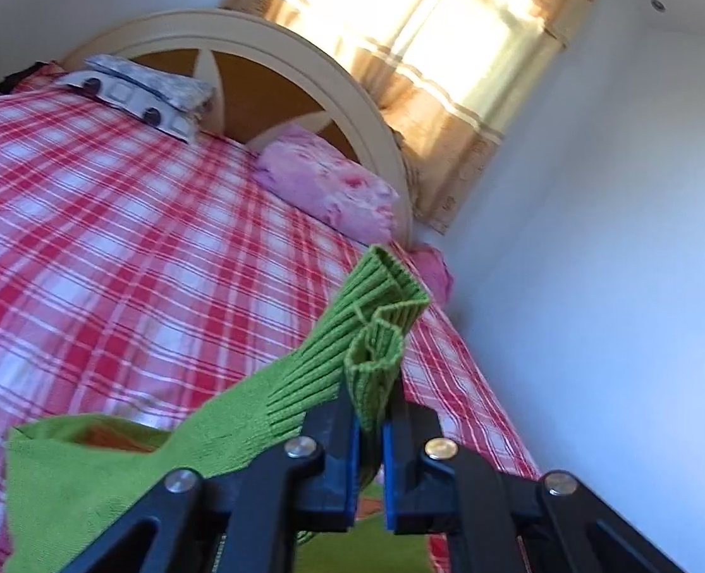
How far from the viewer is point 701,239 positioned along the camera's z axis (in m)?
1.121

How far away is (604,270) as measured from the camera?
5.133 ft

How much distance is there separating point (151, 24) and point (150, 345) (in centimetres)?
152.6

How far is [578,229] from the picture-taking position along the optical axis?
1776 mm

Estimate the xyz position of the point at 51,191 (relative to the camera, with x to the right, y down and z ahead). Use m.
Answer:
(-0.564, -0.169, 0.540)

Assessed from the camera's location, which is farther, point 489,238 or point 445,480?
point 489,238

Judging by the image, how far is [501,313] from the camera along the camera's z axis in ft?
6.870

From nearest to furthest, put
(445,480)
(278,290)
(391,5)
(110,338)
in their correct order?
(445,480) < (110,338) < (278,290) < (391,5)

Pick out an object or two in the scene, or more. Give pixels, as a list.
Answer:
- ribbed green sleeve cuff [378,330]

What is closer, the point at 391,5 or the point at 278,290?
the point at 278,290

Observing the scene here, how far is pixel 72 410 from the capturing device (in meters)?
0.300

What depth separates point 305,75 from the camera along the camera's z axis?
4.778 ft

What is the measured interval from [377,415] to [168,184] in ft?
3.055

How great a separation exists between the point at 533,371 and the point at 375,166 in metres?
1.280

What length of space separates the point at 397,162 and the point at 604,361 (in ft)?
4.322

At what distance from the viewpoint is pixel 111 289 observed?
473mm

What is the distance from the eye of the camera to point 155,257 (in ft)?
1.975

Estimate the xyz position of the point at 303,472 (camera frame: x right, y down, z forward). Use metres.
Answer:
(-0.010, 0.039, 0.073)
